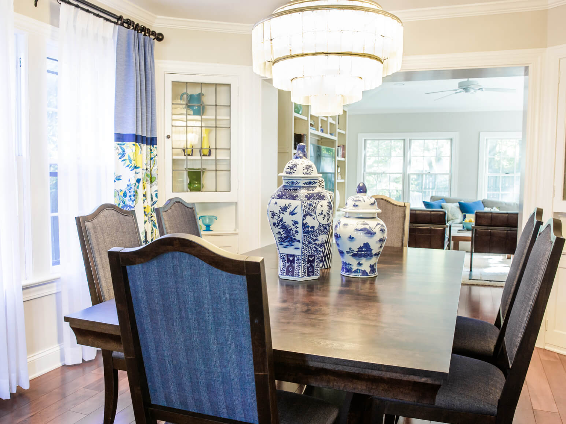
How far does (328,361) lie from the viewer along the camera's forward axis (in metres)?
1.11

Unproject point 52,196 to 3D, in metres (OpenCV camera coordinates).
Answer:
(-1.50, -0.10, 2.97)

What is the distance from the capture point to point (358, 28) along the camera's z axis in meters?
1.95

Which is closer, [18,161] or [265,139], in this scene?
[18,161]

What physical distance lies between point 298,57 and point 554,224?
1268mm

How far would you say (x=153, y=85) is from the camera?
351cm

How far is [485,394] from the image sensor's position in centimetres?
147

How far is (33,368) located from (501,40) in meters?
3.86

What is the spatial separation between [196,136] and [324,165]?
98.7 inches

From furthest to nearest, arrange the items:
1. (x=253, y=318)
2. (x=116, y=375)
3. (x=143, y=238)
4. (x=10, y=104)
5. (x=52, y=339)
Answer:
(x=143, y=238)
(x=52, y=339)
(x=10, y=104)
(x=116, y=375)
(x=253, y=318)

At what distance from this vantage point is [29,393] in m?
2.55

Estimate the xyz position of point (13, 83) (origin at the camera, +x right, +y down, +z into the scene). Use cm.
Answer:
(-147, -71, 250)

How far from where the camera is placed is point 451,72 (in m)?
3.55

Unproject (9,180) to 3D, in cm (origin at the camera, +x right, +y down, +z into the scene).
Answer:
(-147, -17, 247)

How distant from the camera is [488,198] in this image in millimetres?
9049

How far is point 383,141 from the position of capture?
9.55 metres

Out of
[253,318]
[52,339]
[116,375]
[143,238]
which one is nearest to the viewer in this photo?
[253,318]

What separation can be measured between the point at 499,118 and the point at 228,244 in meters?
7.04

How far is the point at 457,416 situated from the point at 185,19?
3486mm

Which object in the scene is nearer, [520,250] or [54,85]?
[520,250]

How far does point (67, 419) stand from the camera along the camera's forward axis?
89.0 inches

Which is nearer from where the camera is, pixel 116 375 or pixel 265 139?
pixel 116 375

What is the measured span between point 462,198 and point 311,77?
754cm
